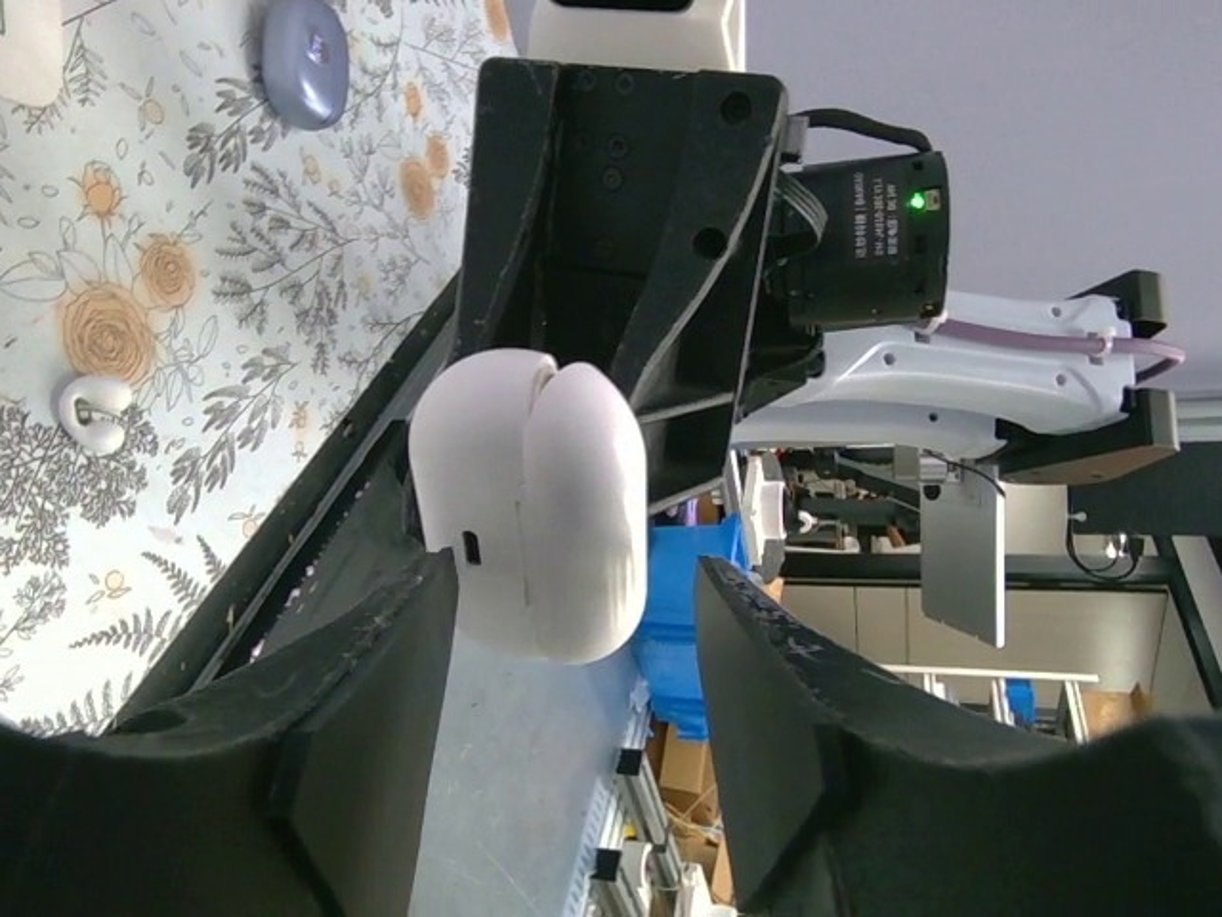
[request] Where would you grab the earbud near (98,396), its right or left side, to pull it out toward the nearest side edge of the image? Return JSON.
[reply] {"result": "left"}
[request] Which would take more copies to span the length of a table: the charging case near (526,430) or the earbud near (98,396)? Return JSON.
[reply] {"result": "the earbud"}
